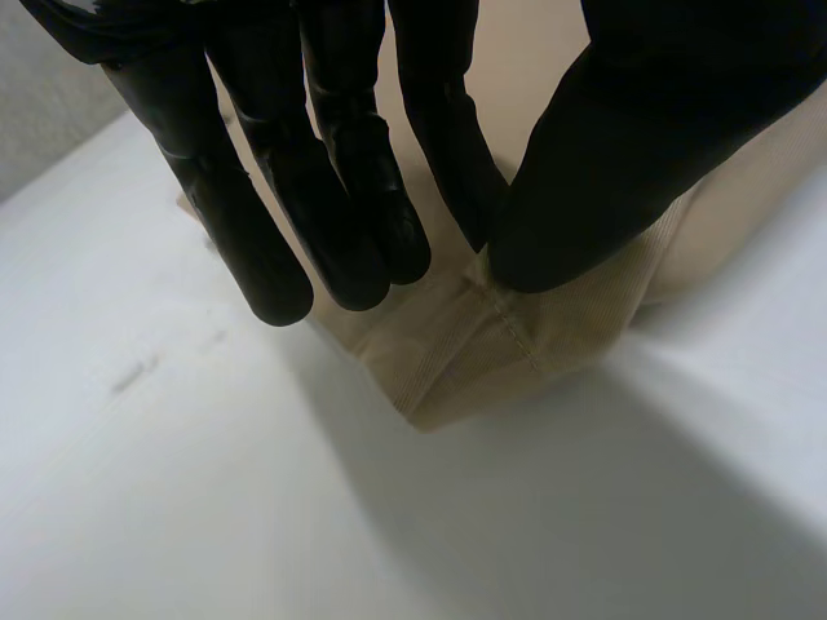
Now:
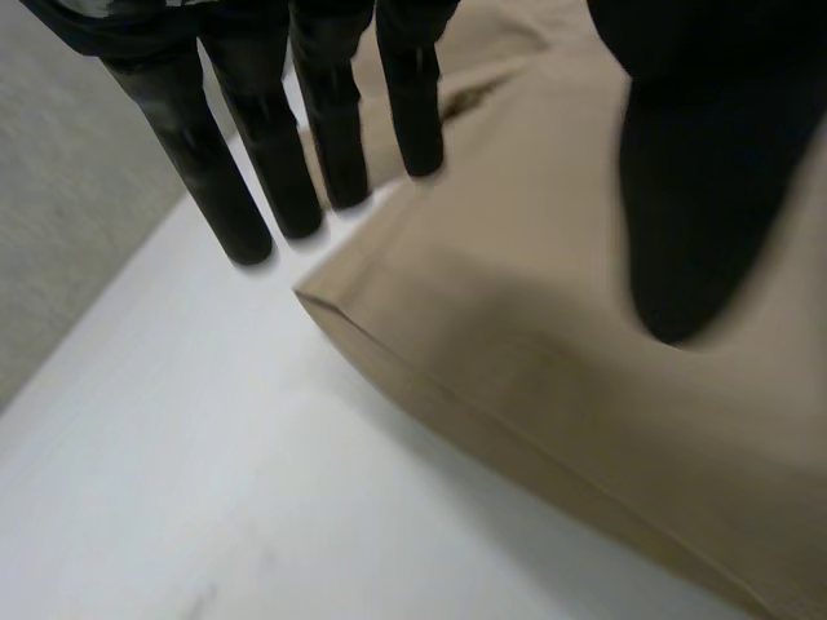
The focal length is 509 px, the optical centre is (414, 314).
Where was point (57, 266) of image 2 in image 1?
[82, 68]
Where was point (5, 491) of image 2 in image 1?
out of view
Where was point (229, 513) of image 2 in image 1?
[190, 298]
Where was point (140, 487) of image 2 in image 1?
[110, 273]
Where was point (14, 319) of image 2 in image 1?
[27, 110]
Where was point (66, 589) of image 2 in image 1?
[16, 349]
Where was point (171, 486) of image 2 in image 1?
[140, 273]
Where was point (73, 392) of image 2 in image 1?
[70, 192]
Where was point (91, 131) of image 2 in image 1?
out of view
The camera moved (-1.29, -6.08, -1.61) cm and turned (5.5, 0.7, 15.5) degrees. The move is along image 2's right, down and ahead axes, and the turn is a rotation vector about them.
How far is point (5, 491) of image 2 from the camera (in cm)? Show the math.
In image 1: out of view, so can't triangulate
Depth by eye ≈ 50.7 cm
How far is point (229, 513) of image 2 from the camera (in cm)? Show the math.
In image 1: (190, 298)
Lens distortion: small
With the camera's turn undone = (190, 298) rotated by (-5.5, -0.7, -15.5) degrees = (191, 409)
Parallax in y = 409 - 513 = -104 px
Pixels from centre = 409 - 314 = 95 px
Depth = (focal length · move down - pixels from centre · move ahead) / parallax = (509 · (-6.08) - 95 · (-1.61)) / (-104) = (-3094.72 - (-152.95)) / (-104) = -2941.77 / (-104) = 28.3 cm
